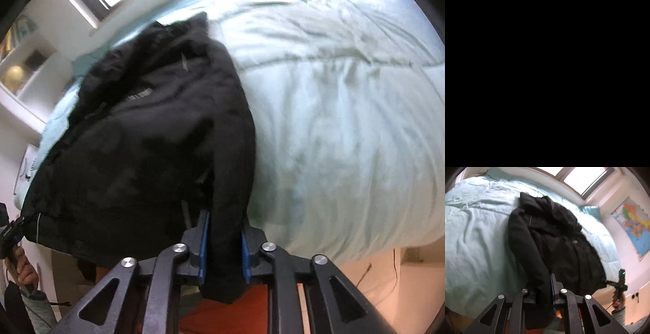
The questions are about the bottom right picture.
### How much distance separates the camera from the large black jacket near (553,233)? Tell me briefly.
Maybe 282 millimetres.

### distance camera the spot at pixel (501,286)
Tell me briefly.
Roughly 119 millimetres from the viewpoint.

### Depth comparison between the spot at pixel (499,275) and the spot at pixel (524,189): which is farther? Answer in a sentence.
The spot at pixel (524,189) is deeper.

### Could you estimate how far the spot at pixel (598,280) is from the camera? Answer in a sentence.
I'd estimate 269 millimetres.

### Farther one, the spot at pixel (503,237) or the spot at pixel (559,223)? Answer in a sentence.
The spot at pixel (559,223) is further away.

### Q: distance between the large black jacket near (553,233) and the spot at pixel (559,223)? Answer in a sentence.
I get 87 millimetres.

